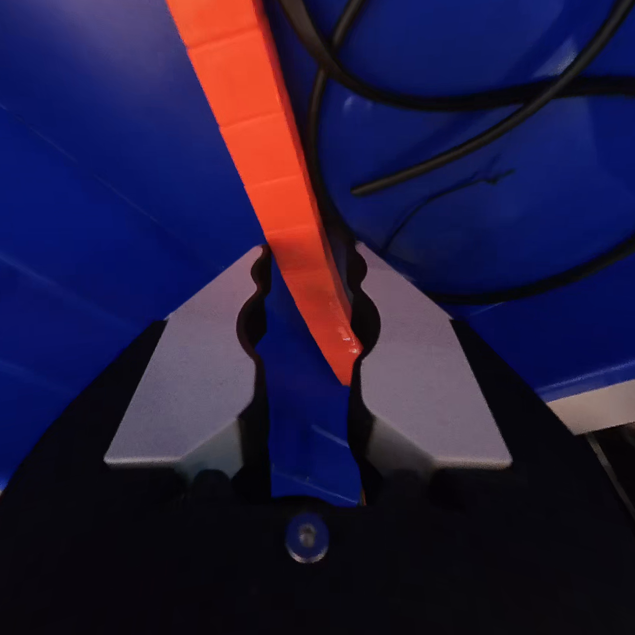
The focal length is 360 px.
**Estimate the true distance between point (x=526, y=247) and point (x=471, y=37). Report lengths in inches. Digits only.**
3.8

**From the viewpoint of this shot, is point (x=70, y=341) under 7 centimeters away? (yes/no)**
no

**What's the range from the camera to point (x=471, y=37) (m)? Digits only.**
0.102

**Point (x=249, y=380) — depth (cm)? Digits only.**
7.8

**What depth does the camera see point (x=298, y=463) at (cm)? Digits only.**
17.7

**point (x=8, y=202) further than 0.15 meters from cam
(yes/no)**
no

